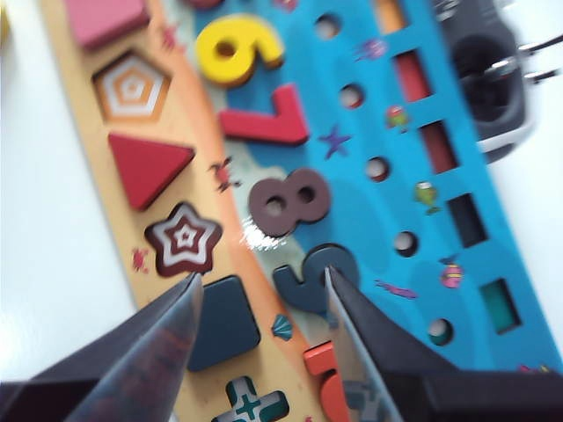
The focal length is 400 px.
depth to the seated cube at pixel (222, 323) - 0.18 m
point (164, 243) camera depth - 0.19 m
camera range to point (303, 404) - 0.19 m
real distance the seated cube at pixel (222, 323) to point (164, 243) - 0.05 m
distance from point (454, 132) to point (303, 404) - 0.15 m
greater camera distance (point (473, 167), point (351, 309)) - point (473, 167)
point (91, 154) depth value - 0.19 m
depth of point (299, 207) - 0.19 m
